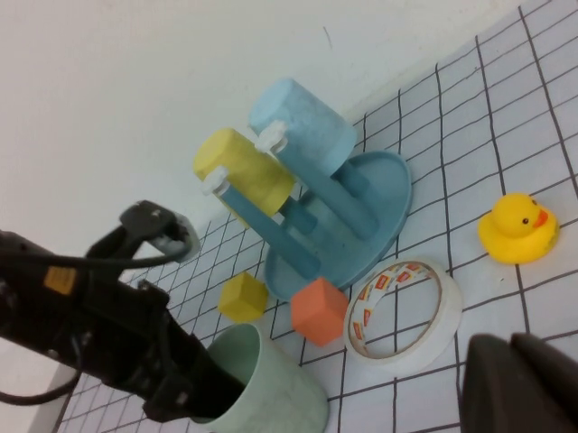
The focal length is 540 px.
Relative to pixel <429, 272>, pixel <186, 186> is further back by 11 in.
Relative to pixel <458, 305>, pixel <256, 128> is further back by 4 in.
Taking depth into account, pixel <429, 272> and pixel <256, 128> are 7 in apart.
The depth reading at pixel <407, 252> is 15 in.
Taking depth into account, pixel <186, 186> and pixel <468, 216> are 14 in apart.
